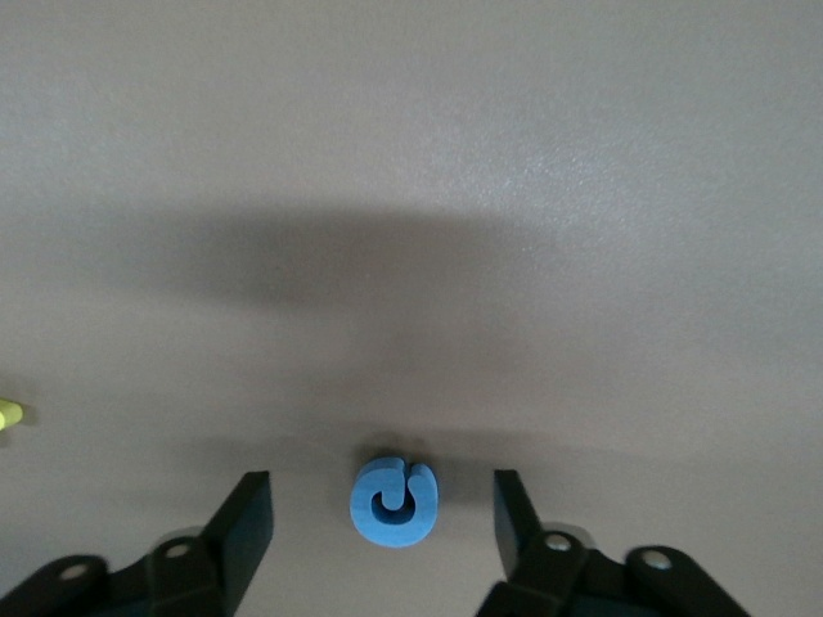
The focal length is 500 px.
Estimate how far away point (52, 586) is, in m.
0.098
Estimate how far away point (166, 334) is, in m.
0.176
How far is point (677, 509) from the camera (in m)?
0.177
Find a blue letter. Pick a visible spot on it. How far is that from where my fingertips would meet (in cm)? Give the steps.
Where the fingertips would meet: pixel (381, 491), depth ≈ 16.4 cm
Blue letter: pixel (392, 501), depth ≈ 17.5 cm
Forward = object depth − fingertip depth = 17.5 − 16.4 = 1.1 cm
Right of the fingertips ≈ 0.3 cm
Down from the fingertips ≈ 0.8 cm
Distance = √(forward² + right² + down²) = √(1.1² + 0.3² + 0.8²) = 1.4 cm
